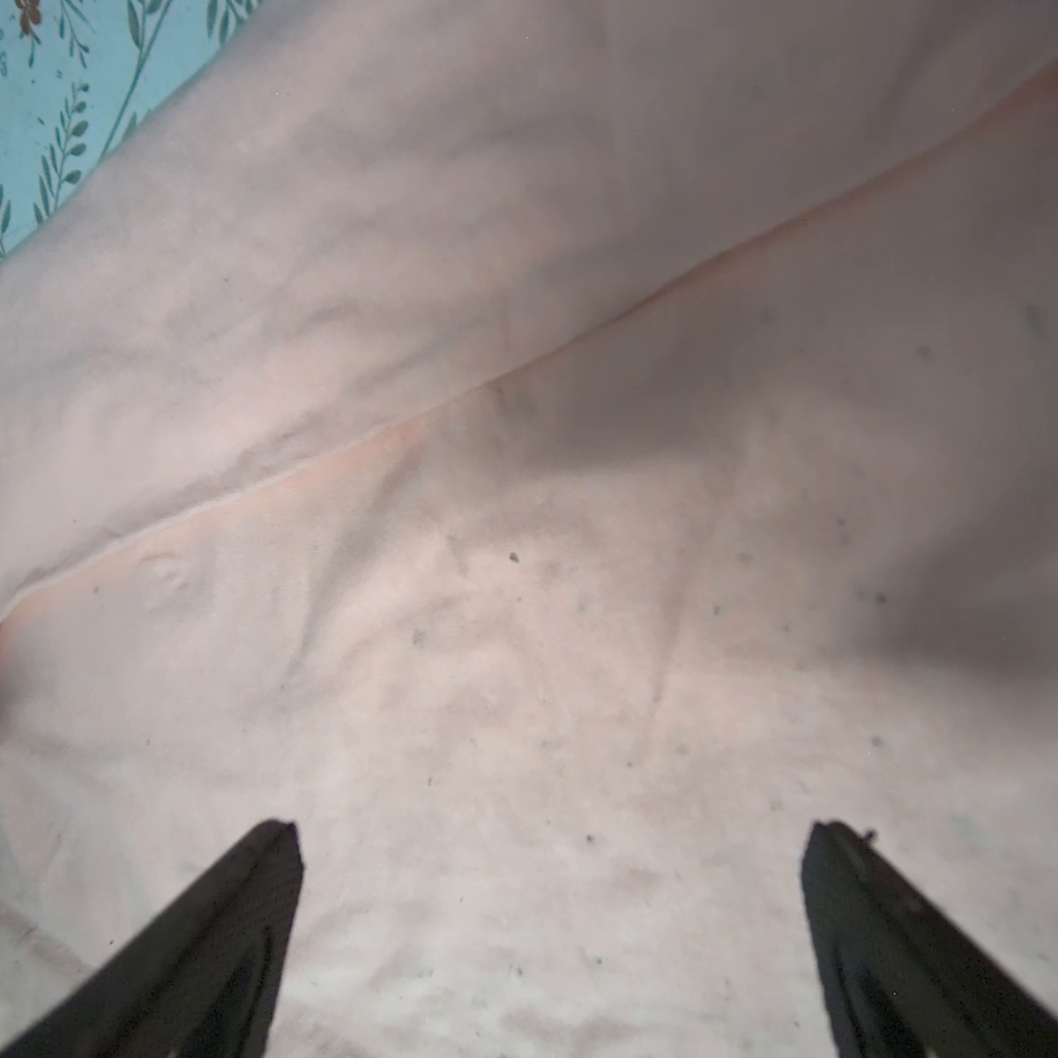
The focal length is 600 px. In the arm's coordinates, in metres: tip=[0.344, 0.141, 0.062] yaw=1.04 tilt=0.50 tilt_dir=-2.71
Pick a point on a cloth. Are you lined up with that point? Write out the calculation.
Cloth: at (910, 512)
Spot straight below the gripper: (634, 706)
Error right in the image ≈ 0.052 m
Error up in the image ≈ 0.046 m
Image right, in the arm's axes = (cos(yaw), sin(yaw)) = (cos(1.04), sin(1.04)) = (0.506, 0.862)
Image up, in the arm's axes = (-sin(yaw), cos(yaw)) = (-0.862, 0.506)
Move = error right × image right + error up × image up = 0.052 × (0.506, 0.862) + 0.046 × (-0.862, 0.506) = (-0.013, 0.068) m
Goal = tip + move = (0.344, 0.141) + (-0.013, 0.068) = (0.331, 0.209) m
Distance to move = √((-0.013)² + 0.068²) = 0.069 m
Lined up (within 0.02 m)? 0.069 ≥ 0.02, so no
